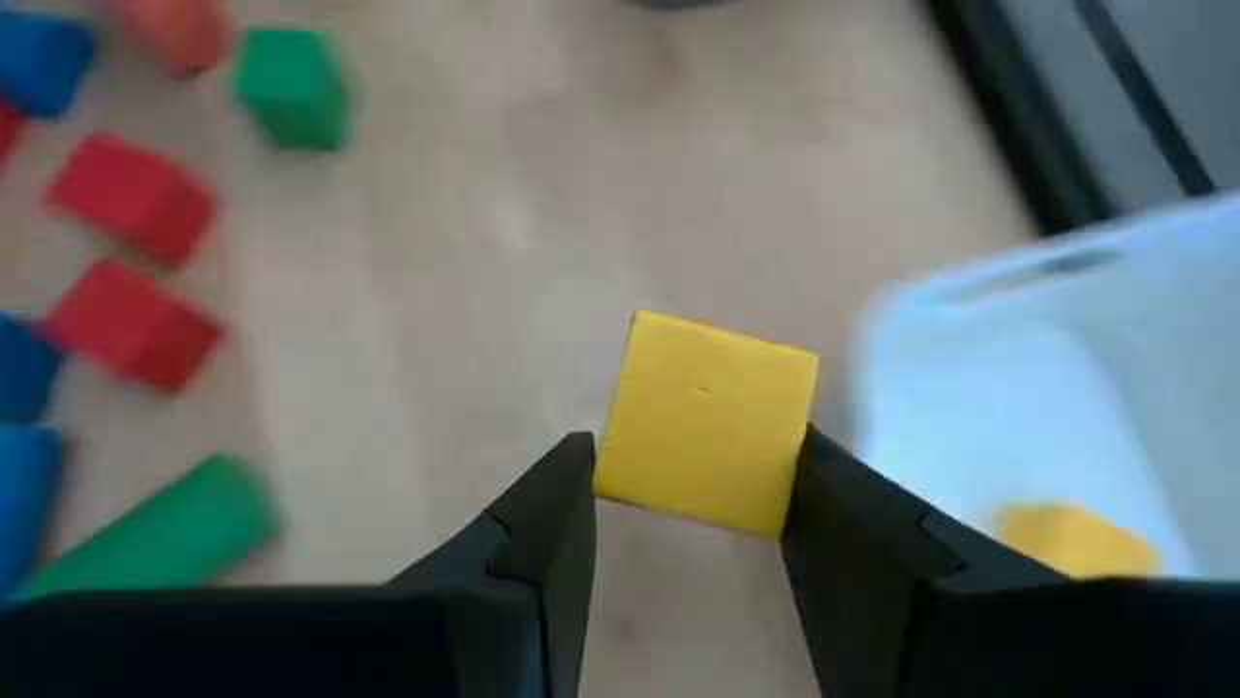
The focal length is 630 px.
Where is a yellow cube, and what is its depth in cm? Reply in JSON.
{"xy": [706, 421], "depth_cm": 9.4}
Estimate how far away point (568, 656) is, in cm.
8.0
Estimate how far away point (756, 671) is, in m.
0.20
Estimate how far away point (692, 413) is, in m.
0.09
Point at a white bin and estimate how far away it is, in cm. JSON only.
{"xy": [1008, 369], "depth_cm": 23.1}
